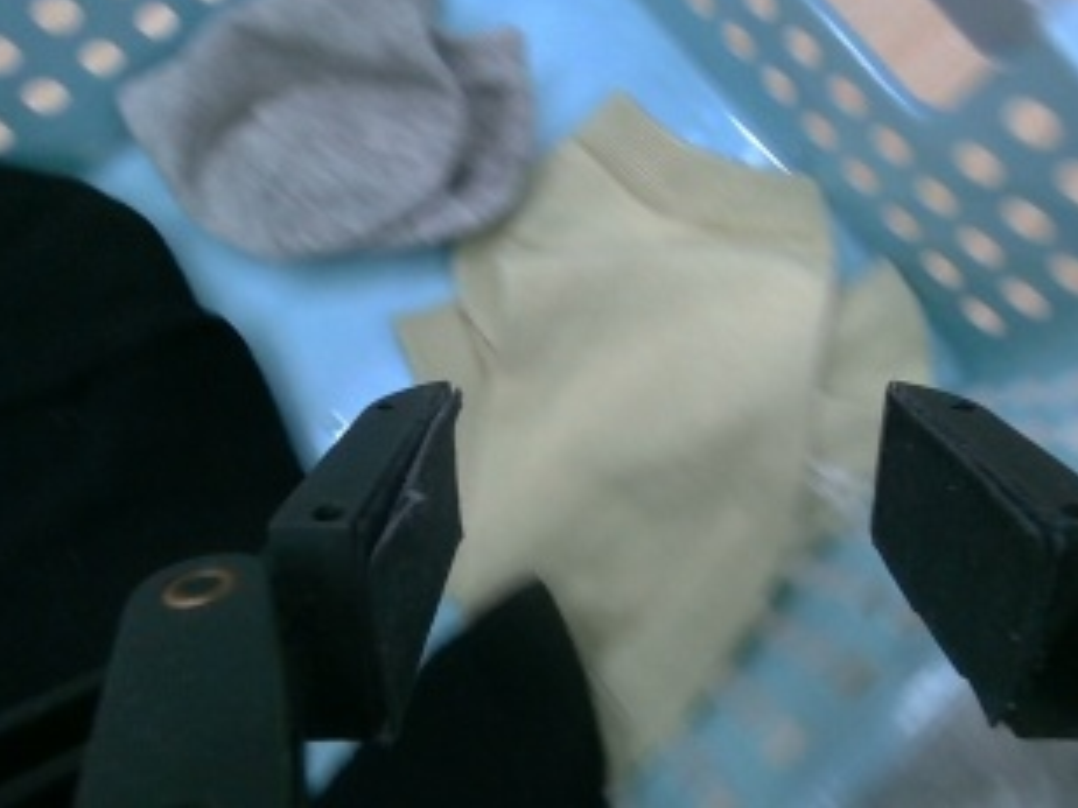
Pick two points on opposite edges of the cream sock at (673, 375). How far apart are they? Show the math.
Physical size: about 13.2 cm
Edge pixels: (458, 607), (823, 216)
Apparent size = sqrt((823 - 458)^2 + (607 - 216)^2) = 535 px
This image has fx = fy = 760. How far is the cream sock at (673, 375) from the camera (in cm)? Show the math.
Distance from the camera = focal length * physical size / apparent size = 760 * 13.2 / 535 = 18.8 cm
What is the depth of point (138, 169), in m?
0.191
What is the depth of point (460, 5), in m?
0.202
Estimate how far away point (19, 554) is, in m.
0.164
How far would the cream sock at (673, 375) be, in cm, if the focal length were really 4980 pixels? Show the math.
Distance from the camera = focal length * physical size / apparent size = 4980 * 13.2 / 535 = 122.9 cm
